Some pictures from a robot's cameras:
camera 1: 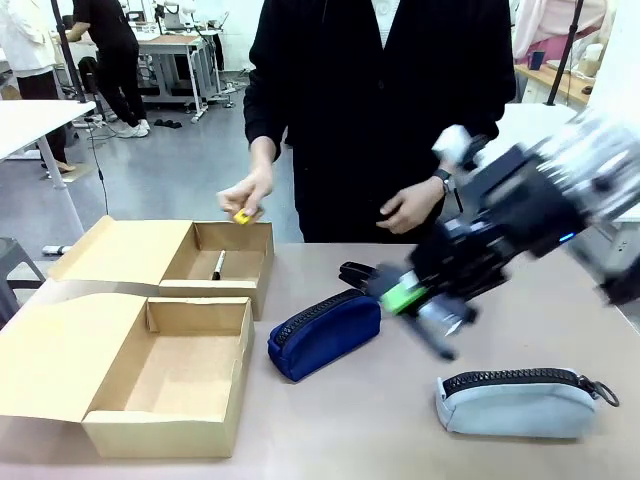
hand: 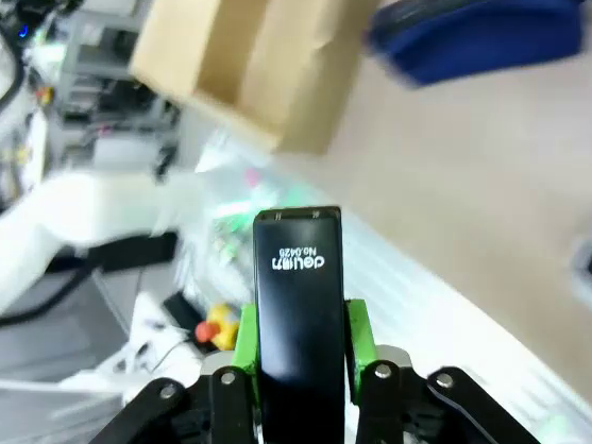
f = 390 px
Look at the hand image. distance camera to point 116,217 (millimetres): 548
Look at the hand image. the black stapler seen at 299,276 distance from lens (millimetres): 117
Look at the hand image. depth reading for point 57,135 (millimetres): 1960
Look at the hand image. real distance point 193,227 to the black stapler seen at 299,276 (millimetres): 625
